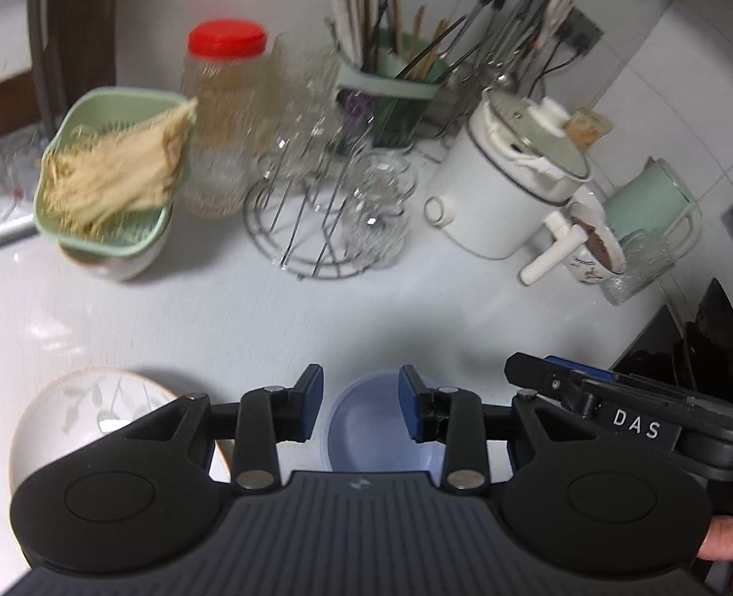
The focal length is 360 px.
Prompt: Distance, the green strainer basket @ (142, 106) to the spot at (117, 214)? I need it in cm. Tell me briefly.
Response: 9.4 cm or so.

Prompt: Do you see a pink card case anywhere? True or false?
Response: false

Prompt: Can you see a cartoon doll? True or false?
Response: false

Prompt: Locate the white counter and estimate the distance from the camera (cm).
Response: (315, 314), 35.0 cm

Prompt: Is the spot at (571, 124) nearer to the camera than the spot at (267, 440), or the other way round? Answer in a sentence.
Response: The closer one is the spot at (267, 440).

